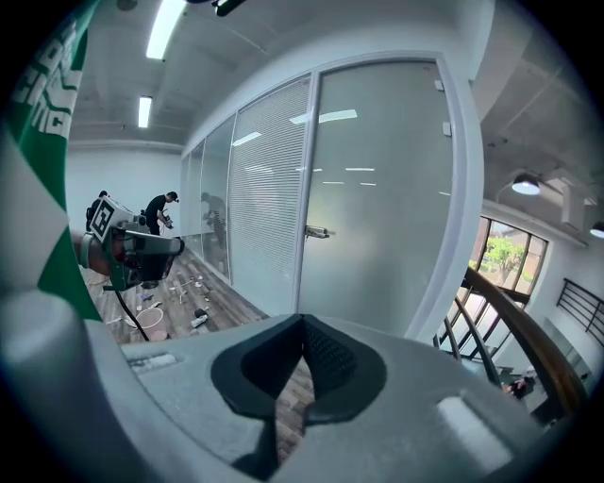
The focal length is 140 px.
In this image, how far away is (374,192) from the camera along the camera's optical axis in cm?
69.2

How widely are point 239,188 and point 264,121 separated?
2.190ft

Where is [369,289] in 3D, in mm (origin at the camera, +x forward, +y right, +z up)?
(779, 384, -284)

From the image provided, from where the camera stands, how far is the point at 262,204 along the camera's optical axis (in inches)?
44.77

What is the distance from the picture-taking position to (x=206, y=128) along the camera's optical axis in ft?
5.636

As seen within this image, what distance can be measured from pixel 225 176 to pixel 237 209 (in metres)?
0.473

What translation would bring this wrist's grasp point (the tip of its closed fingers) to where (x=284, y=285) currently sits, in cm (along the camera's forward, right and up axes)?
(103.2, -15.5, -31.1)

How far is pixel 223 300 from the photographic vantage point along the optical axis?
142.9 centimetres

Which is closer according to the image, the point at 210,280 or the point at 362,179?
the point at 362,179

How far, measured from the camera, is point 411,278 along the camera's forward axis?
0.633 metres

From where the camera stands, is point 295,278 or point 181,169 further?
point 181,169

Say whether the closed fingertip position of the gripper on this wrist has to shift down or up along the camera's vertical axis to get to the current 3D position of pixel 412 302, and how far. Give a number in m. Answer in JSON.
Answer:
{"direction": "down", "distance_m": 0.281}

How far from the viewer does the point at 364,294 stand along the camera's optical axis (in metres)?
0.799

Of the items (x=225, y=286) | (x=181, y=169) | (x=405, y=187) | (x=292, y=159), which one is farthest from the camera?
(x=181, y=169)

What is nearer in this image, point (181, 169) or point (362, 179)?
point (362, 179)

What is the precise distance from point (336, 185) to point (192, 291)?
1.963m

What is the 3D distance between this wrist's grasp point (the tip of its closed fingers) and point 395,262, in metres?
0.752

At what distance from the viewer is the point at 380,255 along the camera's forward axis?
0.719 meters

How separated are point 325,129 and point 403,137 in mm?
476

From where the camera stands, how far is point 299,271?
3.431ft

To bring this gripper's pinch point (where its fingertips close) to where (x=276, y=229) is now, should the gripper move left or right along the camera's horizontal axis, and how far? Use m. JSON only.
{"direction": "left", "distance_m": 0.211}

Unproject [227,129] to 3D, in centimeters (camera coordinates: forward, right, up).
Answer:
(133.6, -91.1, 133.1)

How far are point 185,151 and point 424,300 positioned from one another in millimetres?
4621

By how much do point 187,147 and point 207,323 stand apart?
11.941 feet

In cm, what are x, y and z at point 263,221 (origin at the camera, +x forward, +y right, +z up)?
(116.0, -33.7, 16.5)

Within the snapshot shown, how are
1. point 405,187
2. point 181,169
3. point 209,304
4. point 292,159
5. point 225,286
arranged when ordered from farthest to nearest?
point 181,169 → point 225,286 → point 209,304 → point 292,159 → point 405,187

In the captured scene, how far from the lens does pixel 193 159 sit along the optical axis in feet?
6.846
